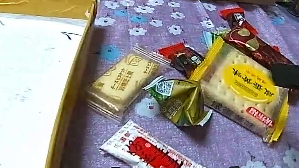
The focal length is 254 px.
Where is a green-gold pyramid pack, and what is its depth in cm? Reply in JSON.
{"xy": [182, 101], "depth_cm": 19.4}
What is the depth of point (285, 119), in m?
0.237
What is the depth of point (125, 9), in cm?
32.3
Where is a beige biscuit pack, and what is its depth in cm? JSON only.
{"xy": [121, 83], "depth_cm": 21.7}
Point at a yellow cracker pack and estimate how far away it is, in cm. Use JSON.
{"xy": [244, 89], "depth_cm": 23.3}
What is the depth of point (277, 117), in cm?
23.0
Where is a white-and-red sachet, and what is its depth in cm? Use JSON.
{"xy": [155, 161], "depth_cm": 17.3}
